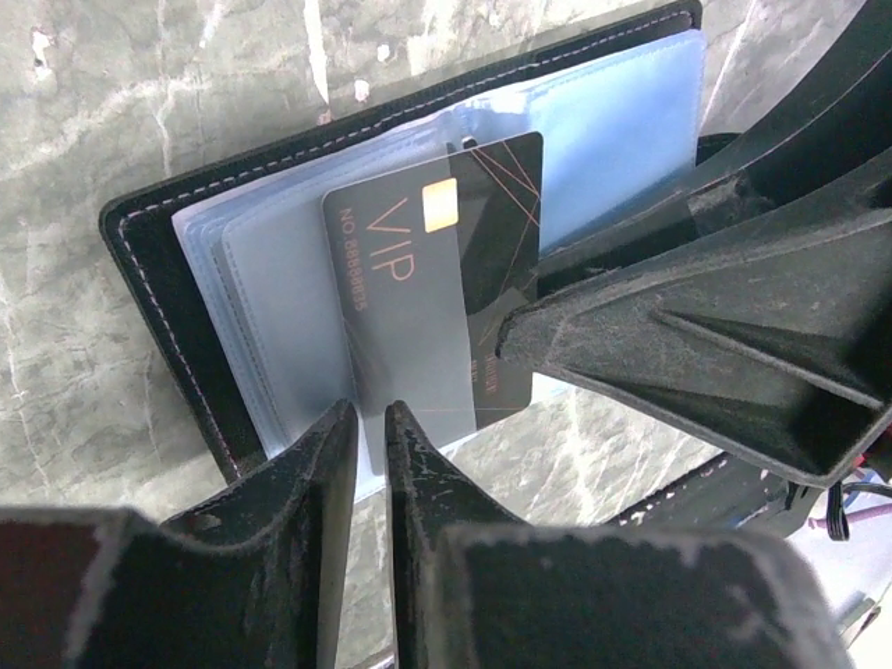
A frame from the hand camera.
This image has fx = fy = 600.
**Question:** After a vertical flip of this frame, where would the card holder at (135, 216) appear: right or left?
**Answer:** left

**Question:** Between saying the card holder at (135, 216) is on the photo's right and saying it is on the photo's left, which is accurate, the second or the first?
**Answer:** the second

